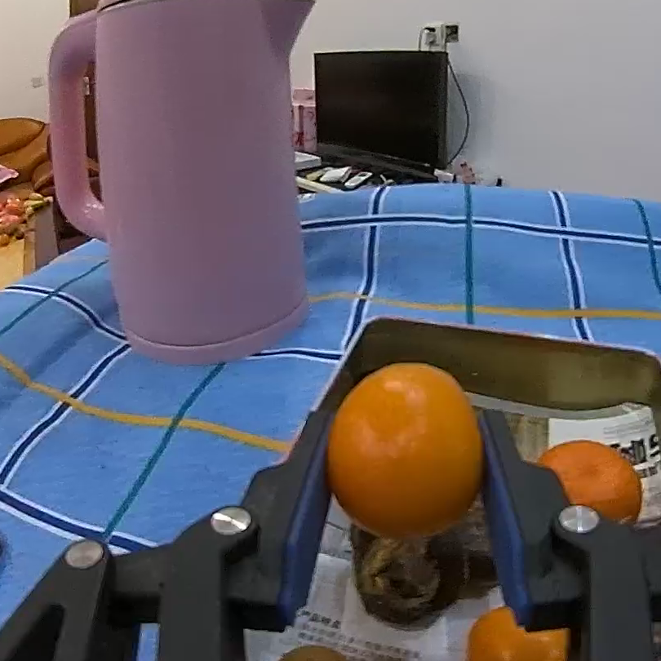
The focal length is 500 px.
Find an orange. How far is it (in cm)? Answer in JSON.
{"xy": [403, 462], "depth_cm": 9.4}
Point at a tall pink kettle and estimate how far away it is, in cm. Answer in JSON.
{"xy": [195, 215], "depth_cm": 25.8}
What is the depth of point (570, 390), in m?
0.245
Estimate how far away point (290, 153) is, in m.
0.303
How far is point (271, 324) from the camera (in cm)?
30.9
